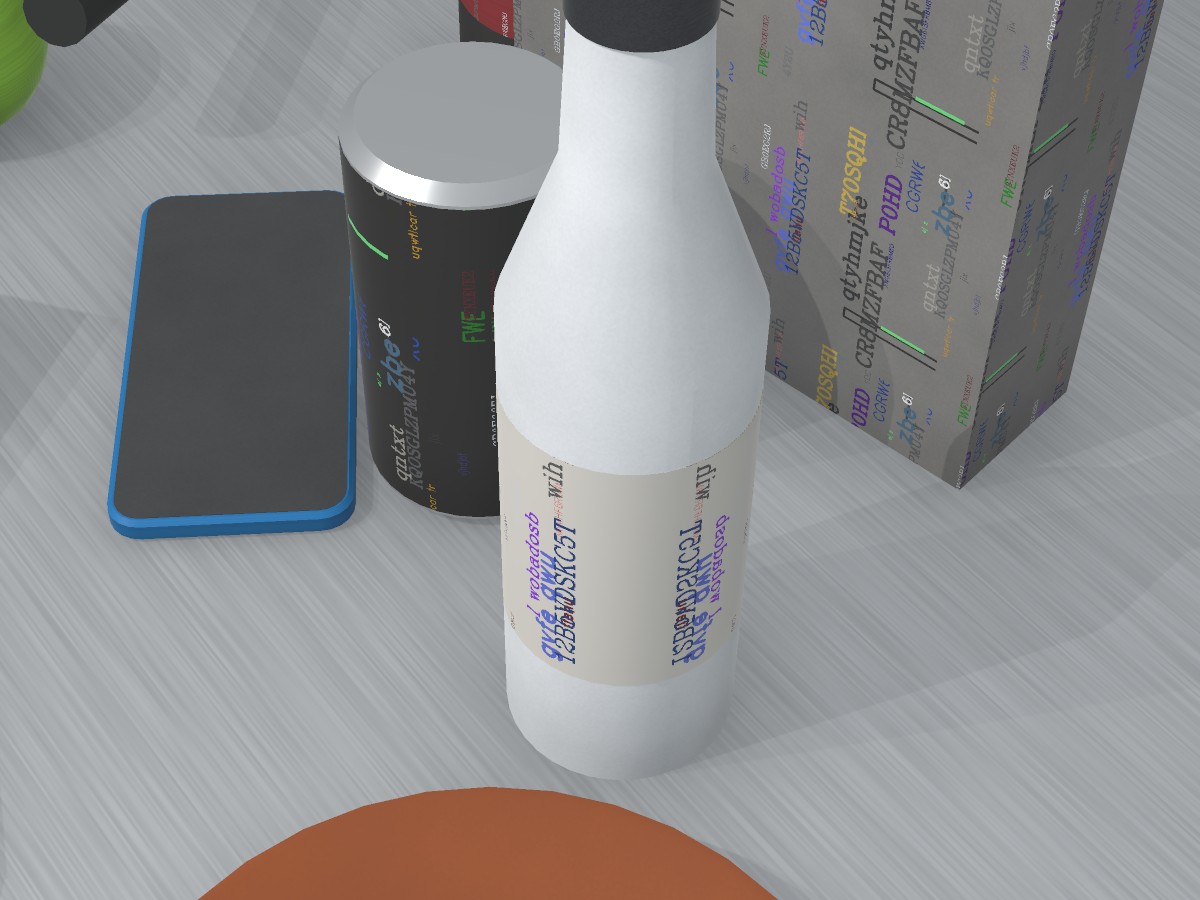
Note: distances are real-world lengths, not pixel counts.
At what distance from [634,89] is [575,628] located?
0.147 meters

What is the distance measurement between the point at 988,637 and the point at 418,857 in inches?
6.70

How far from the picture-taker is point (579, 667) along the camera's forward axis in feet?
1.630

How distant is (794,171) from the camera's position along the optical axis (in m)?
0.571

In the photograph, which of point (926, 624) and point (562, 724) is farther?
point (926, 624)

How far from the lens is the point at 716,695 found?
522mm

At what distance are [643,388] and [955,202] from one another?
0.145m

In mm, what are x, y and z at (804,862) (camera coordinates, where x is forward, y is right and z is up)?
(512, 51, -102)

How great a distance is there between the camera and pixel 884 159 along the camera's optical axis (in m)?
0.544

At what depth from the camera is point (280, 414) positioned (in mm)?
604

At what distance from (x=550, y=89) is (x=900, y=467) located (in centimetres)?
16.0

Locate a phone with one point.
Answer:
(238, 369)

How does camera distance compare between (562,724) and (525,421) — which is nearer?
(525,421)

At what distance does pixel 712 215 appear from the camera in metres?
0.418

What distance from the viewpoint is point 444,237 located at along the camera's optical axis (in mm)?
507

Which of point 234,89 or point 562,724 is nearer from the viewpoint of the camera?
point 562,724

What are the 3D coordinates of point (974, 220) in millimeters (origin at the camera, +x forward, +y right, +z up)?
(533, 97, 59)

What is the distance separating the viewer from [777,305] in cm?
60.9
